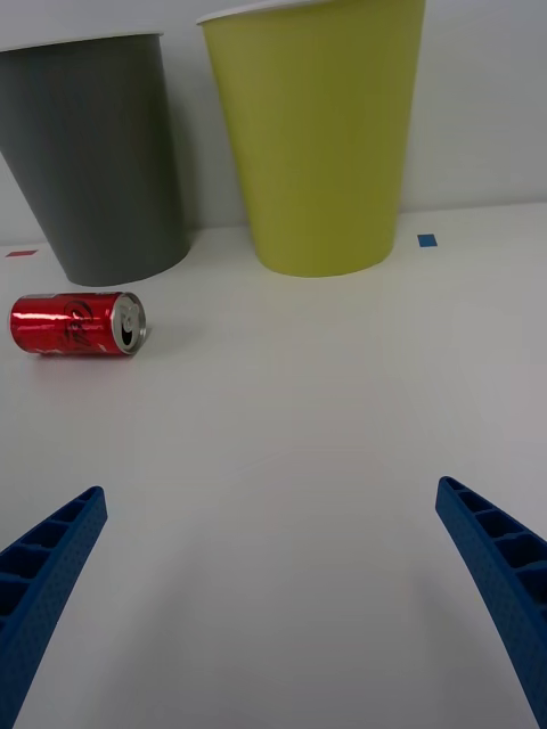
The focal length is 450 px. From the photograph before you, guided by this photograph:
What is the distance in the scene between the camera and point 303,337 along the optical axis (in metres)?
0.378

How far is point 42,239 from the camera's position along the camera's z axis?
2.200ft

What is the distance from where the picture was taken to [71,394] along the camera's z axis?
1.148 ft

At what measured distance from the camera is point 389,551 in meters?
0.215

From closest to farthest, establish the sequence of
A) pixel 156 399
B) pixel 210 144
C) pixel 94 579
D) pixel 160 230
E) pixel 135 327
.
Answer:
pixel 94 579, pixel 156 399, pixel 135 327, pixel 160 230, pixel 210 144

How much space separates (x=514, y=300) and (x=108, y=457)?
0.351 metres

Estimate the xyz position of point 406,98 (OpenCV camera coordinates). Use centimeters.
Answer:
(11.9, -23.8, 39.4)

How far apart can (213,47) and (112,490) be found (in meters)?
0.363

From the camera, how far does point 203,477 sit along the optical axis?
10.47 inches

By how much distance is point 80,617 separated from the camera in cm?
20.6

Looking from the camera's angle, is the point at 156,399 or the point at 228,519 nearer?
the point at 228,519

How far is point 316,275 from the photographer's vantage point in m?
0.466

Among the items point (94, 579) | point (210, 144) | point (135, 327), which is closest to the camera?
point (94, 579)

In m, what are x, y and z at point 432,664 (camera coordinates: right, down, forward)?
(0.063, 0.119, 0.175)

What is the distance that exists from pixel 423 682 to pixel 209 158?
23.20 inches

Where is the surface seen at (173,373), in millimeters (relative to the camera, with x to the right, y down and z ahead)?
(-79, 6, 358)

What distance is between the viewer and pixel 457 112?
0.530 m

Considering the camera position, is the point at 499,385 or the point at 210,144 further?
the point at 210,144

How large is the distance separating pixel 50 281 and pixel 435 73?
0.516 meters

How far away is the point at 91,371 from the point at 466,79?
0.522 meters

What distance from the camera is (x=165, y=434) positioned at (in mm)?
300

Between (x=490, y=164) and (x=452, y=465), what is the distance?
0.472 metres

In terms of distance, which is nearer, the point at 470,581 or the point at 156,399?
the point at 470,581
